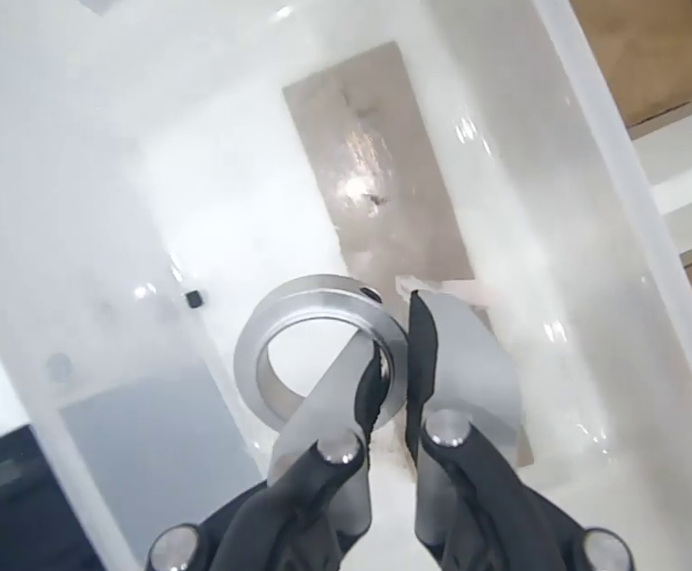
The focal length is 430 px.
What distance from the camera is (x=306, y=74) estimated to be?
220mm

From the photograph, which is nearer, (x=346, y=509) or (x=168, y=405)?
(x=346, y=509)

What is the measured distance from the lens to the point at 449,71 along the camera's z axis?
204 millimetres

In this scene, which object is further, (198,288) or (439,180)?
(198,288)

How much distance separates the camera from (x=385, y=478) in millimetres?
214

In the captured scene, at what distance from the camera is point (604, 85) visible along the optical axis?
0.340 ft

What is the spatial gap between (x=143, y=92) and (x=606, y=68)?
0.223 metres

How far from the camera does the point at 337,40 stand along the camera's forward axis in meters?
0.216

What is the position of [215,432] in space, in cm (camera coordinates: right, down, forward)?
(-6.7, 7.6, 22.3)

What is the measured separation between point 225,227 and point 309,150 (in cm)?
5.8

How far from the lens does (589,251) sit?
7.54 inches

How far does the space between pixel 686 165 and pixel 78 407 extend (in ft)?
0.880

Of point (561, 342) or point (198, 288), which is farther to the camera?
point (198, 288)

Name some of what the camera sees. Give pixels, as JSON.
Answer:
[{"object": "metal ring", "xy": [292, 300]}]

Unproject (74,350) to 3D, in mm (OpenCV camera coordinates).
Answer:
(-99, 24, 164)

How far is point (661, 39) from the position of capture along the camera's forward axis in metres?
0.184

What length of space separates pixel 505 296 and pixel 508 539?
0.497ft

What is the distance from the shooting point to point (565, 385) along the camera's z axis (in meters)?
0.194
